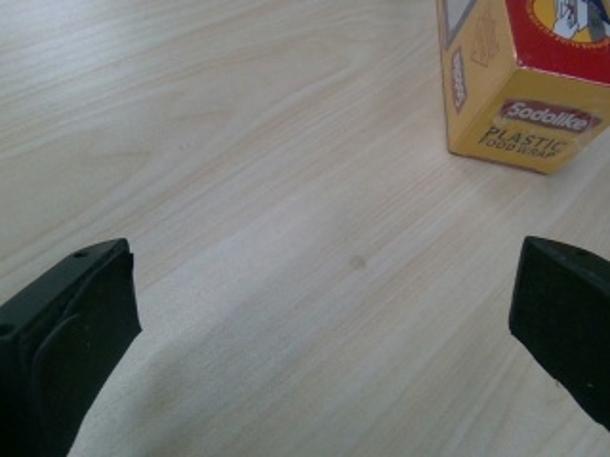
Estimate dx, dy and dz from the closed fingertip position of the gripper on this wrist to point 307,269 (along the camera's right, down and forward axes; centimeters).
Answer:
(-0.2, 0.8, 4.2)

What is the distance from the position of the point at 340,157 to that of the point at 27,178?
0.12 m

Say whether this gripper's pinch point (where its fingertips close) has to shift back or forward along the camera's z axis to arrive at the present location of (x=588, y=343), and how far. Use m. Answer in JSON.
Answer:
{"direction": "back", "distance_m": 0.037}

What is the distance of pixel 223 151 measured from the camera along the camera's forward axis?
0.567 feet

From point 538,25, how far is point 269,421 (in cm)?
18.1

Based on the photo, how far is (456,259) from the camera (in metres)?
0.17

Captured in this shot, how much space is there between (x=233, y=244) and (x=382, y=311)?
60mm

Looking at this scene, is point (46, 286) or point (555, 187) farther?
point (555, 187)

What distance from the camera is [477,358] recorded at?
154mm

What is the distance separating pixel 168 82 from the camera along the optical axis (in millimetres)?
184

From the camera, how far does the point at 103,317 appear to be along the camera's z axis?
0.08 meters

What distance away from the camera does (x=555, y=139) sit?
0.608 ft

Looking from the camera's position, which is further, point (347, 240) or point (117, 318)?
point (347, 240)

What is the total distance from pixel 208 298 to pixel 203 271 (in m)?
0.01

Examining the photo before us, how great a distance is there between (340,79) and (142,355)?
0.16 metres

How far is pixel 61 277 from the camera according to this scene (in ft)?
0.23

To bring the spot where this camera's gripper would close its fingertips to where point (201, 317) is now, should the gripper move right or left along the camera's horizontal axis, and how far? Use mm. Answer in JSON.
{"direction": "left", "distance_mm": 39}

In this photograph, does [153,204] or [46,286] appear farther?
[153,204]

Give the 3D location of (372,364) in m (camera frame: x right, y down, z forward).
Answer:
(0.023, 0.047, 0.144)

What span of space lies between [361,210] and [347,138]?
38 mm

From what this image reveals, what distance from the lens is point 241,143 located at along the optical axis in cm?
17.7

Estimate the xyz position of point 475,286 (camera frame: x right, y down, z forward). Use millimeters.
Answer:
(68, 23, 168)

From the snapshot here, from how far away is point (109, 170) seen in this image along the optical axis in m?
0.16

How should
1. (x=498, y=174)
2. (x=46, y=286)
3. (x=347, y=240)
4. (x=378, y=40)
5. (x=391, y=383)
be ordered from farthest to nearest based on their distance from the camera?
(x=378, y=40) → (x=498, y=174) → (x=347, y=240) → (x=391, y=383) → (x=46, y=286)

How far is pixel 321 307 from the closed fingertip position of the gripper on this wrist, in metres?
0.04

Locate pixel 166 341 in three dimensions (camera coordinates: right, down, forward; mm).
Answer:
(-45, 37, 133)

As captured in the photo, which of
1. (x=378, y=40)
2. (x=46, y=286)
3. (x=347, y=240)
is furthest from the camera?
(x=378, y=40)
